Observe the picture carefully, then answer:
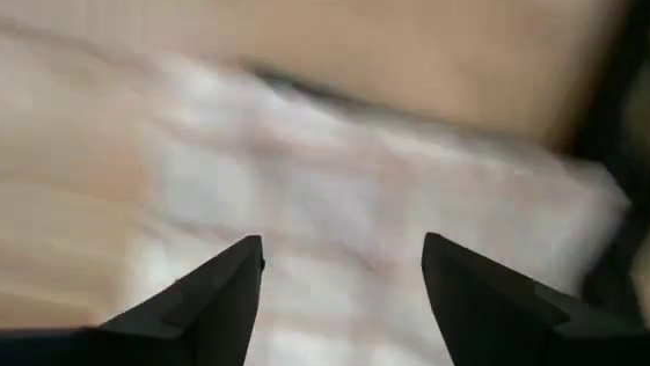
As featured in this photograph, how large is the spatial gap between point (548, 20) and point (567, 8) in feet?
0.036

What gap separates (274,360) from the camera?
0.275 metres

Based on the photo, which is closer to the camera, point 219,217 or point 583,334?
point 583,334

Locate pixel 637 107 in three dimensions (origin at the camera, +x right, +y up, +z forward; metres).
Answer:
(0.183, 0.044, 0.225)

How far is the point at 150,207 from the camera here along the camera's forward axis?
242mm

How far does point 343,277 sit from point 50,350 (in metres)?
0.234

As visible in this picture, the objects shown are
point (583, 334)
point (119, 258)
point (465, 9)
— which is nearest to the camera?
point (583, 334)

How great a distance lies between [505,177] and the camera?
23.9 cm

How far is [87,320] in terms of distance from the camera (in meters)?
0.265

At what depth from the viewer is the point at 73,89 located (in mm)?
221

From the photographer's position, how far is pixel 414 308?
0.867ft

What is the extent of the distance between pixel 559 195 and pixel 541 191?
12mm

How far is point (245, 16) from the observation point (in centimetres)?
21.3

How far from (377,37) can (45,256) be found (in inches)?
10.36

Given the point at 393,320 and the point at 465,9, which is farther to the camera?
the point at 393,320

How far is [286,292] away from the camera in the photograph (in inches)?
10.22

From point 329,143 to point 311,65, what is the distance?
0.047 meters

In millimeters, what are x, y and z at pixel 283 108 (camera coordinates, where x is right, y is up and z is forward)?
(-25, 45, 226)

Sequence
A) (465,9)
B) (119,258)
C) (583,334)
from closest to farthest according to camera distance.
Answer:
(583,334)
(465,9)
(119,258)

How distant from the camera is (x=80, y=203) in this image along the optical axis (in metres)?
0.240

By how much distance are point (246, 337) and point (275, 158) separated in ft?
0.517

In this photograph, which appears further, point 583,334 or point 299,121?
point 299,121

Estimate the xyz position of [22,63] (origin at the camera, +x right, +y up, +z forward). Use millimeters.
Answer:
(-181, 72, 216)
